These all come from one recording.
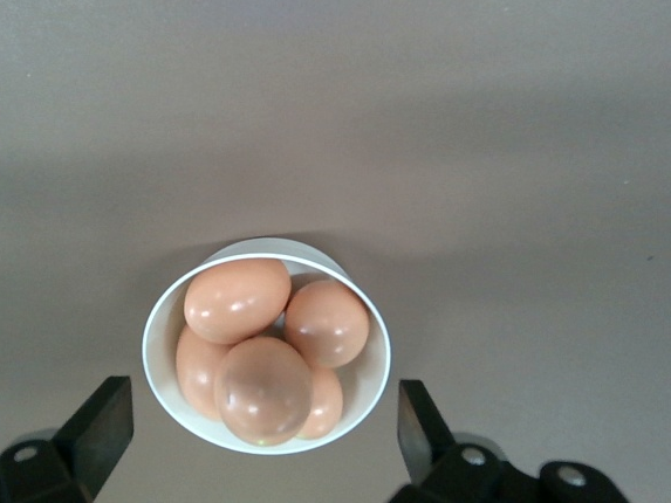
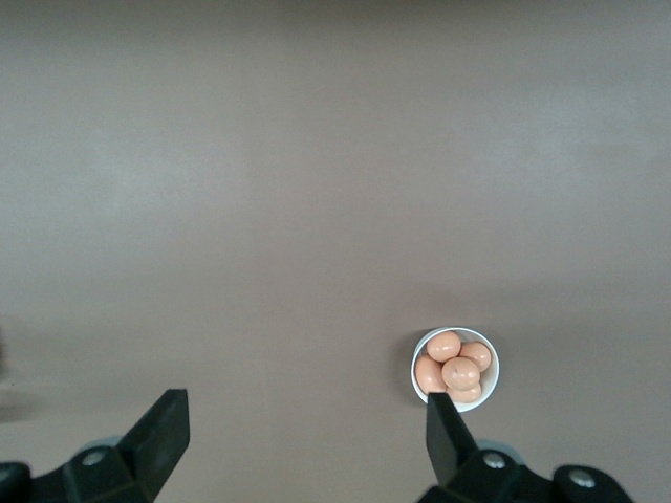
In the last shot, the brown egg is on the right.
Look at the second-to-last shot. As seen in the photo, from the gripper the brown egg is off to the left.
